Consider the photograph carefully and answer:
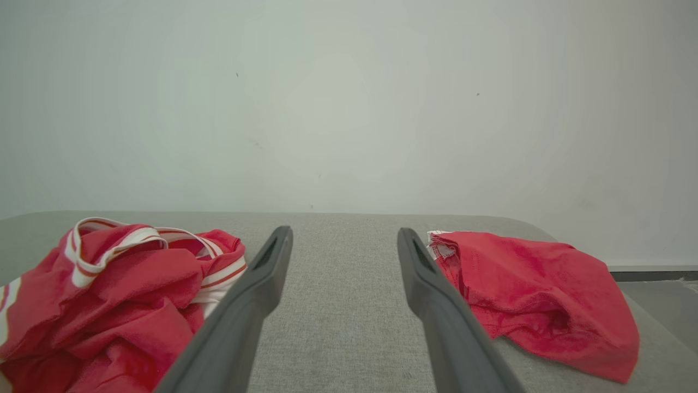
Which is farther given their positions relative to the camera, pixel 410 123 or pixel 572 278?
pixel 410 123

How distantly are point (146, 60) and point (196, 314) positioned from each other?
2.250ft

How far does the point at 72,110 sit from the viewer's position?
2.232 ft

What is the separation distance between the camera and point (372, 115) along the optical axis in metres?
0.667

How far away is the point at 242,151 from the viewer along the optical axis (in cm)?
71.1

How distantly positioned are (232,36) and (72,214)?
1.700ft

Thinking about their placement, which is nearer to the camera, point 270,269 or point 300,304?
point 270,269

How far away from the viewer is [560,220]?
0.789 meters

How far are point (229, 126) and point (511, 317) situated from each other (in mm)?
704

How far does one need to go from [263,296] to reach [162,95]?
784 mm

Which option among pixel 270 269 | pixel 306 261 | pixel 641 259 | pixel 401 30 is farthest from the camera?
pixel 641 259

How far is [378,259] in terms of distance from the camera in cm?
33.6

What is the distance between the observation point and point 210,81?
0.643 meters

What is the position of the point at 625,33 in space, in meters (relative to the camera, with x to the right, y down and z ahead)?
(0.653, -0.394, 0.583)

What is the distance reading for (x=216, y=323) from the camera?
6.6cm

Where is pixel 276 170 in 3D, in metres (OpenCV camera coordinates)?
(-0.199, -0.079, 0.730)

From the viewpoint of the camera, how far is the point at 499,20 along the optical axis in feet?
1.907

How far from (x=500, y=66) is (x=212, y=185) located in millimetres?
808

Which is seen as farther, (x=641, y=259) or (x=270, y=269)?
(x=641, y=259)

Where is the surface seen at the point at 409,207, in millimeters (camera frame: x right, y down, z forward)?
(174, 24, 768)

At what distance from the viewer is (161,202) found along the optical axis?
78.4 centimetres

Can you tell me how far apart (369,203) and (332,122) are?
0.819 feet

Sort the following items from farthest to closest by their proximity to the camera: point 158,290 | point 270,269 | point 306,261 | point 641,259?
1. point 641,259
2. point 306,261
3. point 158,290
4. point 270,269
